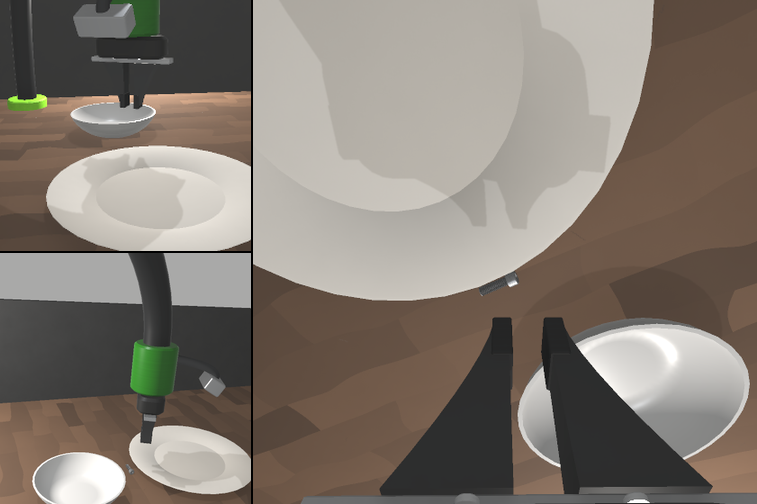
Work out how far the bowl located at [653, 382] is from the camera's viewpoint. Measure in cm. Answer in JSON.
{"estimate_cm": 25.3}
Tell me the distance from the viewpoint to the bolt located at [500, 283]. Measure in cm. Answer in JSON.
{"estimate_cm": 20.4}
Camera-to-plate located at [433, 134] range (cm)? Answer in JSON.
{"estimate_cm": 16.5}
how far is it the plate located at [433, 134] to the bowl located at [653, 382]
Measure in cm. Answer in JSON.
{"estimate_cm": 23.2}
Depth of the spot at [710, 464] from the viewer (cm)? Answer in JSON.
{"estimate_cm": 31.5}
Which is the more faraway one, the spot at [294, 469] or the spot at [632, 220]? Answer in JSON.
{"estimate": "spot at [294, 469]"}
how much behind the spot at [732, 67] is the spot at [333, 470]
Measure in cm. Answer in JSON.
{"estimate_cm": 14.7}
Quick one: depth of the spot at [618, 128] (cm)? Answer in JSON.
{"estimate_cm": 15.6}
